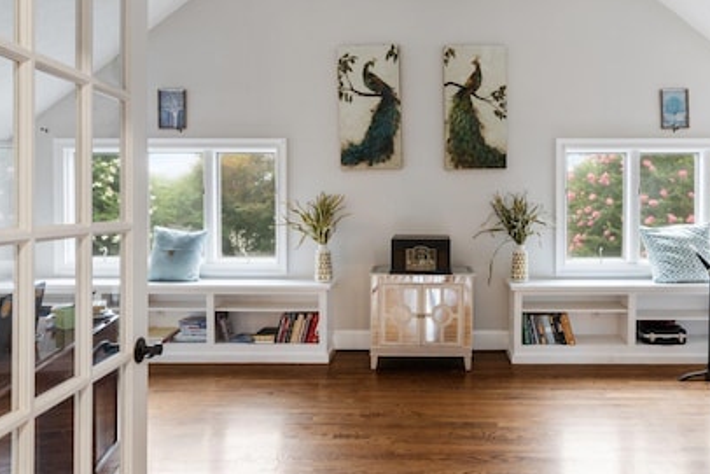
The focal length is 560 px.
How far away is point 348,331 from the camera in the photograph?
14.6ft

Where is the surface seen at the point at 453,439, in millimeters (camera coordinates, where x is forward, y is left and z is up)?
(2780, -500, -999)

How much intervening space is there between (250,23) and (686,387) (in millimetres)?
4041

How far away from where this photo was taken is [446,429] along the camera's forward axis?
2.91m

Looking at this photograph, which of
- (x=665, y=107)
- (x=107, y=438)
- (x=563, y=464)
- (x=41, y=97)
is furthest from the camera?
(x=665, y=107)

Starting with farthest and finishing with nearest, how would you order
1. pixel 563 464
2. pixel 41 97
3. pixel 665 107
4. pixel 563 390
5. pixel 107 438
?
pixel 665 107, pixel 563 390, pixel 563 464, pixel 107 438, pixel 41 97

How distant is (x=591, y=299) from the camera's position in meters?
4.12

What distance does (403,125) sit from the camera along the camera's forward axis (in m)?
4.26

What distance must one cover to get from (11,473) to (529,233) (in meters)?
3.60

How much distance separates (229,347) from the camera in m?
4.26

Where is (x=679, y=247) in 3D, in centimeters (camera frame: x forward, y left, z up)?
(388, -241, -8)

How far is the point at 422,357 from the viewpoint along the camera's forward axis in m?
4.16

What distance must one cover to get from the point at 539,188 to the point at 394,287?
4.55 feet

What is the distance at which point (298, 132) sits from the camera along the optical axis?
4393 mm

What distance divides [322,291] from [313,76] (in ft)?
5.44

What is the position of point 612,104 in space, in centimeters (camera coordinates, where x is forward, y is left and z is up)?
(407, -201, 103)

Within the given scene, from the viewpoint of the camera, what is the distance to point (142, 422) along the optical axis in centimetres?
147

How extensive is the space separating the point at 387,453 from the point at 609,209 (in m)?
2.68

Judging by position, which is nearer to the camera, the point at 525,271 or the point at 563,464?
the point at 563,464

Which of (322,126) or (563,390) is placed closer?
(563,390)

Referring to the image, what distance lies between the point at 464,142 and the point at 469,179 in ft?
0.94

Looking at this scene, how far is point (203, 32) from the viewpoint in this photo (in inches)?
174

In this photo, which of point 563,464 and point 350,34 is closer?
point 563,464
